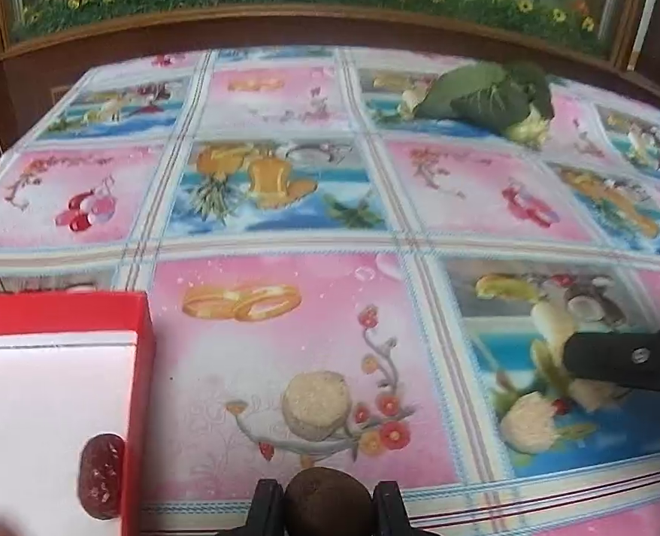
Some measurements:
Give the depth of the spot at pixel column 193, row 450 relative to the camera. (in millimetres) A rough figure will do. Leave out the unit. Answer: 152
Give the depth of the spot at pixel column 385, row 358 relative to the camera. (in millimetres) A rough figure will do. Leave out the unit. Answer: 191
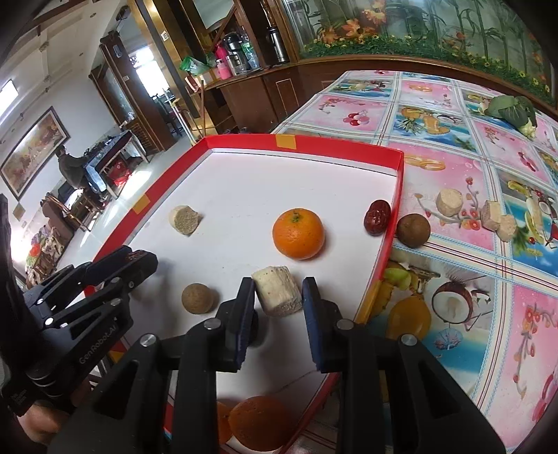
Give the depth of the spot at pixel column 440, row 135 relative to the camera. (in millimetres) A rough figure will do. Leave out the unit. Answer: 203
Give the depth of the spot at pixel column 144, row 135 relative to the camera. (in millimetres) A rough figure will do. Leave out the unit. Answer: 3004
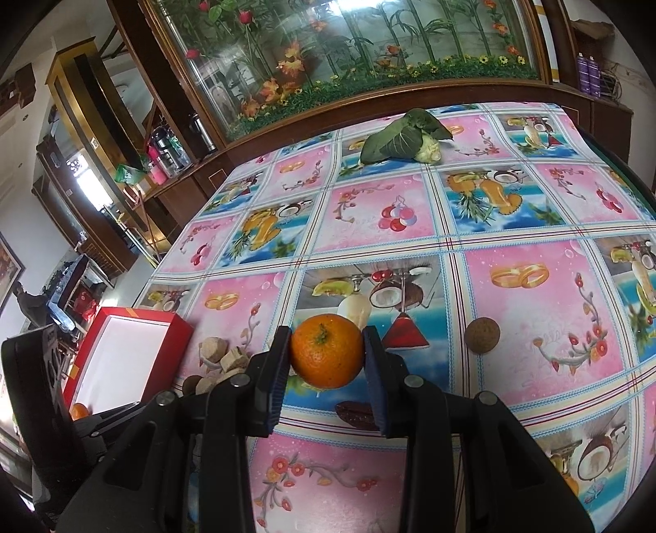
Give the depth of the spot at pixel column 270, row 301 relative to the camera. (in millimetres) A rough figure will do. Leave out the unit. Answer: 235
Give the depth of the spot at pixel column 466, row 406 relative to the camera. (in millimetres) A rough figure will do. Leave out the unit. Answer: 66
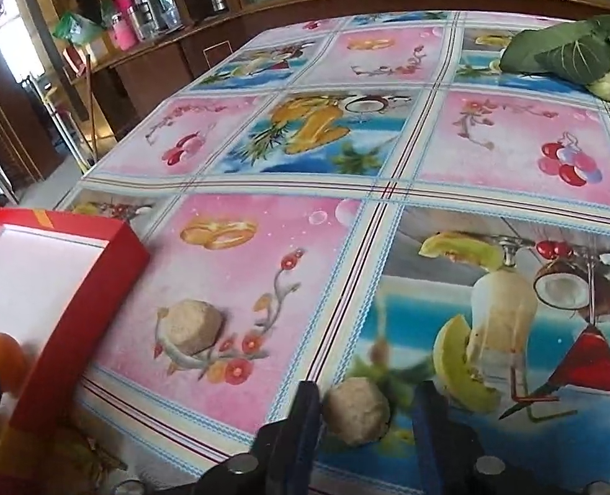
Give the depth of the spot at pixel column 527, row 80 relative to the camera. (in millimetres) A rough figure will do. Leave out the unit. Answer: 272
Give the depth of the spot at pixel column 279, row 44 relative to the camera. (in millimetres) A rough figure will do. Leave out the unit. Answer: 465
